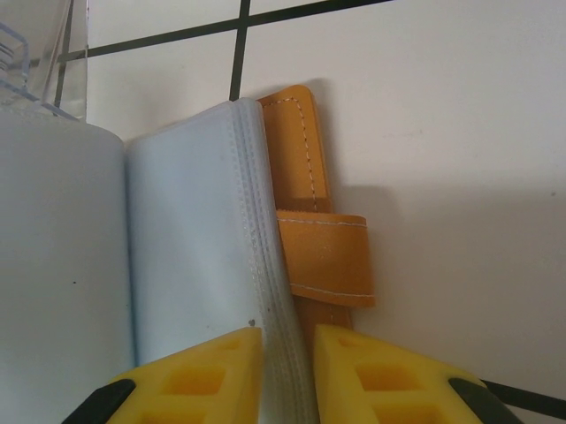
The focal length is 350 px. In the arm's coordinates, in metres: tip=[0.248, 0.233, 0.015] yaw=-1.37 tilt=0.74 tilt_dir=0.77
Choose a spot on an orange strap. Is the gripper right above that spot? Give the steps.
Orange strap: pixel (327, 256)
Where the gripper would land: (290, 344)
Gap right in the image ≈ 0.014 m
Gap up in the image ≈ 0.024 m
Image right, in the arm's axes = (cos(yaw), sin(yaw)) = (cos(-1.37), sin(-1.37)) = (0.199, -0.980)
Image up, in the arm's axes = (-sin(yaw), cos(yaw)) = (0.980, 0.199)
Move = gap right × image right + gap up × image up = 0.014 × (0.199, -0.980) + 0.024 × (0.980, 0.199) = (0.026, -0.009) m
New position = tip + move = (0.248, 0.233) + (0.026, -0.009) = (0.274, 0.224) m
Length of the move = √(0.026² + (-0.009)²) = 0.028 m
Lined up (within 0.02 m)? 0.028 ≥ 0.02, so no
